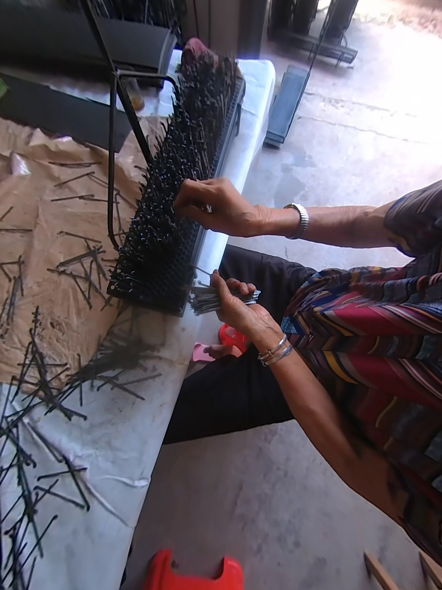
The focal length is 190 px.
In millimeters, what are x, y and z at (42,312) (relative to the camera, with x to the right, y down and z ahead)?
(-418, 40, 446)

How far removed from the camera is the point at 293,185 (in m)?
1.241

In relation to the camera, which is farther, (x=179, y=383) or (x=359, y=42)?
(x=359, y=42)

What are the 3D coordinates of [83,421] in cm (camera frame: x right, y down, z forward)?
(-28.7, 26.2, 39.6)

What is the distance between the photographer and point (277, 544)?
0.845m

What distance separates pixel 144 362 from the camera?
42.1 cm

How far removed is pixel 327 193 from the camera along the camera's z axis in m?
1.213

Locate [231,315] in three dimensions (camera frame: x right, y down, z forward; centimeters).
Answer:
(1.7, 3.3, 31.2)

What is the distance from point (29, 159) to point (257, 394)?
84.7cm

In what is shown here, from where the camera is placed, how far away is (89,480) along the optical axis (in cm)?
36.8

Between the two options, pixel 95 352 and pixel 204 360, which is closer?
pixel 95 352

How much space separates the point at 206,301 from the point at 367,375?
9.87 inches

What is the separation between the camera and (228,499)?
0.863m

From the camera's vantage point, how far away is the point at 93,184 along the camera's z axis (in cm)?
52.1

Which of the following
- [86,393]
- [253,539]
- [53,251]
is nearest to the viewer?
[86,393]

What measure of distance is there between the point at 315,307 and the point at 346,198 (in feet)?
4.112

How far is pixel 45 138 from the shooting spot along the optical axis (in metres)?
0.558

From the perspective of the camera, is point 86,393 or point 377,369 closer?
point 377,369

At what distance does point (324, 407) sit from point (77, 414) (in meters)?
0.477

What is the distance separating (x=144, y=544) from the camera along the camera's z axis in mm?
785

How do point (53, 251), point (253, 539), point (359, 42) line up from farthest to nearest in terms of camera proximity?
point (359, 42), point (253, 539), point (53, 251)

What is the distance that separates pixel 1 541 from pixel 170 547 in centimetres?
80.0

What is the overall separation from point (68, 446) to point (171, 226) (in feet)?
1.571
